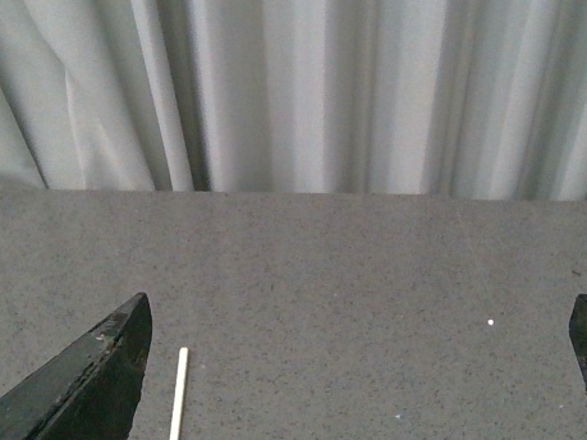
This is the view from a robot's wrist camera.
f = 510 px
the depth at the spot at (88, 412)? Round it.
8cm.

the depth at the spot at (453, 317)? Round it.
50cm.

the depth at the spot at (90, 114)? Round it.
65cm.

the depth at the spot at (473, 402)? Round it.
42cm.

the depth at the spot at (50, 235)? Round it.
62cm.

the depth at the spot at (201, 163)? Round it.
73cm.

